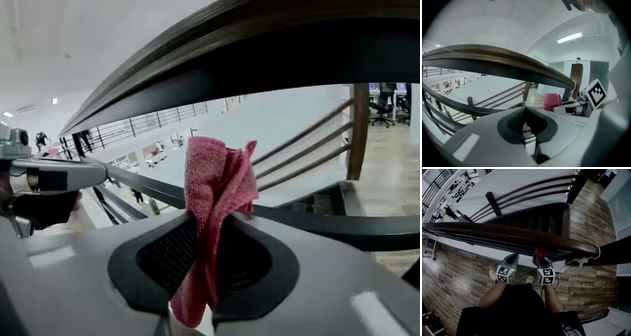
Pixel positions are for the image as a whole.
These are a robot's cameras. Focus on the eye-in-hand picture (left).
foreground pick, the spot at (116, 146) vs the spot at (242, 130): The spot at (242, 130).
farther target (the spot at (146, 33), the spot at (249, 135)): The spot at (146, 33).
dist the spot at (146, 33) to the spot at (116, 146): 342 cm.
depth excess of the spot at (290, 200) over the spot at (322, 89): 60 cm.
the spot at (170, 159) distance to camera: 251 cm.
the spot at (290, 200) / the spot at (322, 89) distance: 117 cm.
